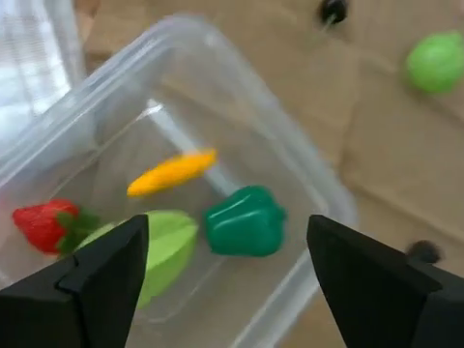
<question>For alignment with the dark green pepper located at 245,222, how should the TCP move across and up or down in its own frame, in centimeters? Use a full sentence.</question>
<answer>Aligning the claw with the dark green pepper located at 245,222 in the gripper's own frame takes 1.5cm to the right and 4.3cm down.</answer>
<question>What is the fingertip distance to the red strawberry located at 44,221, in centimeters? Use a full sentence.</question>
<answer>The straight-line distance between the gripper tips and the red strawberry located at 44,221 is 11.9cm.</answer>
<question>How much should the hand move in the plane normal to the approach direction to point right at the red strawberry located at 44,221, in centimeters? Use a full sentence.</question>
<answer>The alignment correction needed for the red strawberry located at 44,221 in the gripper frame is 10.0cm to the left and 2.8cm down.</answer>
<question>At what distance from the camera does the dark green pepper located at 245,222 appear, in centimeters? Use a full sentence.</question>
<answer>The camera is separated from the dark green pepper located at 245,222 by 20.5cm.</answer>
